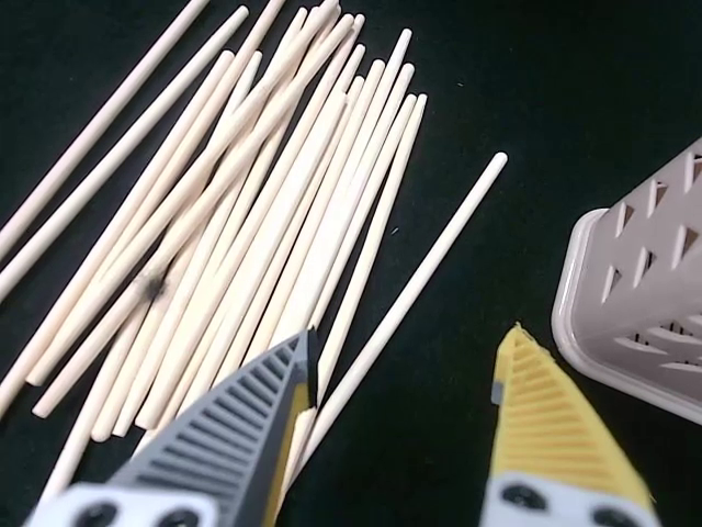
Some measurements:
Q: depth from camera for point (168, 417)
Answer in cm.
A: 16.2 centimeters
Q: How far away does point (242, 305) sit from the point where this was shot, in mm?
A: 175 millimeters
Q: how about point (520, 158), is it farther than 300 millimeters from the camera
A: no
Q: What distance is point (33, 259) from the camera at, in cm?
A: 17.4 centimeters
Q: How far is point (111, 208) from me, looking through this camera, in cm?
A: 18.5 centimeters
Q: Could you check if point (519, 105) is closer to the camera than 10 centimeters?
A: no
